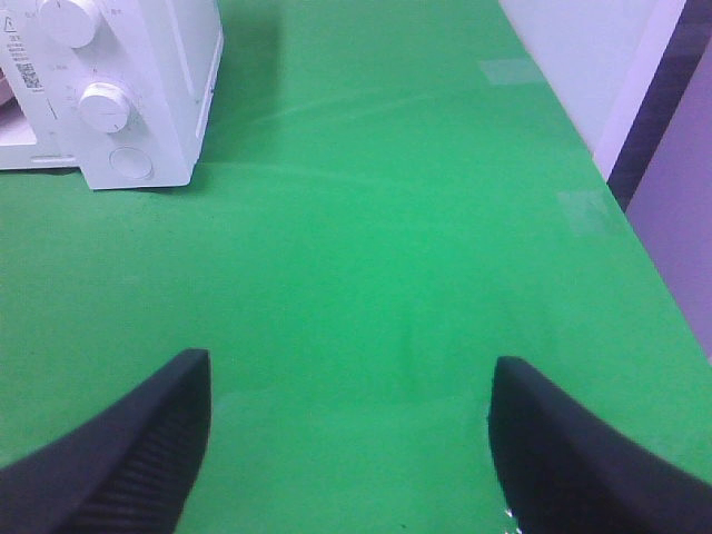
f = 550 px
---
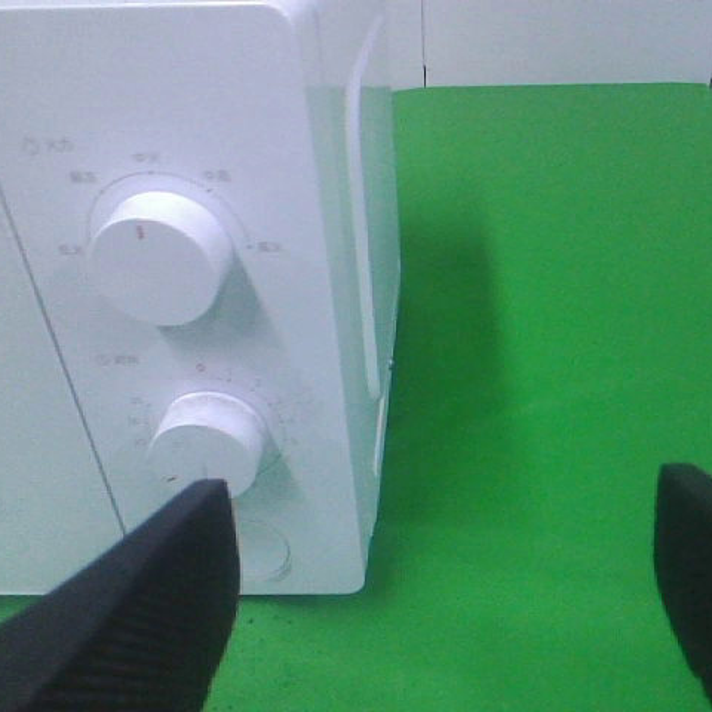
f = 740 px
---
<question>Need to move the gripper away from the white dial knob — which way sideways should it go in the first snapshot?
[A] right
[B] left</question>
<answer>A</answer>
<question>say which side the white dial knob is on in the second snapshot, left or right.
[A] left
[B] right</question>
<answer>A</answer>
